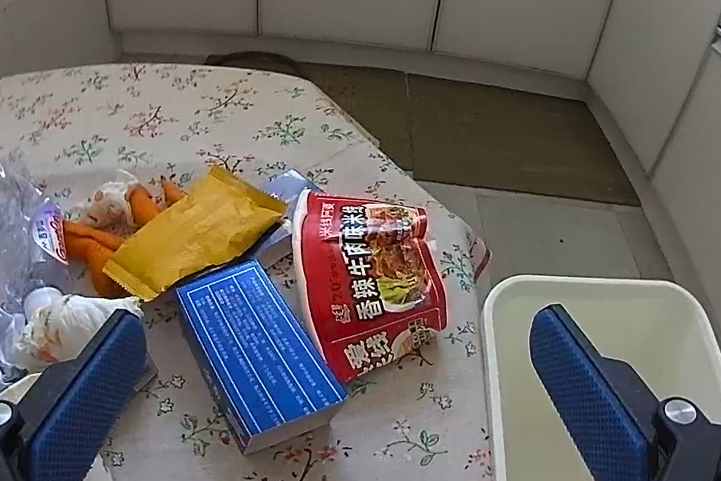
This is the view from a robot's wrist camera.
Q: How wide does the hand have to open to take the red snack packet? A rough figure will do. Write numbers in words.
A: eight centimetres
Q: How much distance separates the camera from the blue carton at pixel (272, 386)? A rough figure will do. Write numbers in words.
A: twenty-three centimetres
